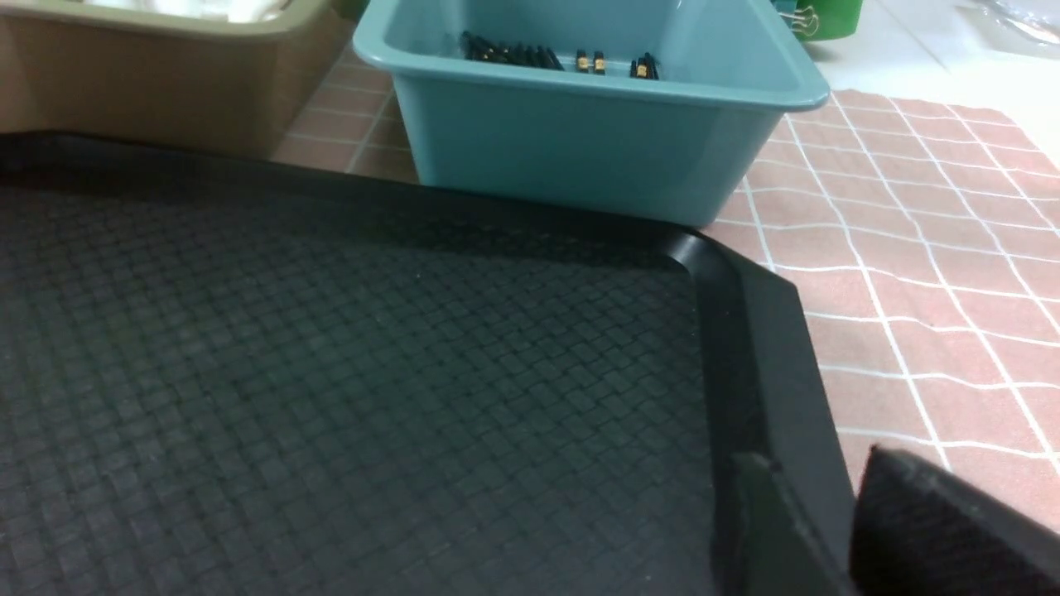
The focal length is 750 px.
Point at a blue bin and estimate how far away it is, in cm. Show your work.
Pixel: (580, 140)
Edge pixels: (402, 114), (783, 114)
Span in pixels = 783 - 402 = 381 px
Physical span: about 18.5 cm
Distance = focal length * physical span / span in pixels = 750 * 18.5 / 381 = 36.4 cm
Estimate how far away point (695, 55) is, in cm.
53.9
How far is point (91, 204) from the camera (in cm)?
36.9
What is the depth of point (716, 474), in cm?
28.1
